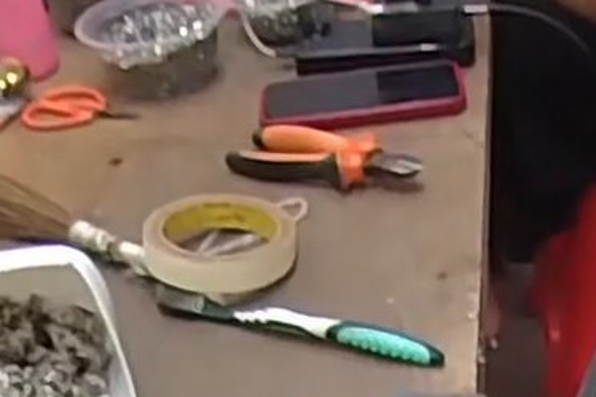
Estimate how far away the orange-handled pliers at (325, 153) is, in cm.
77.2
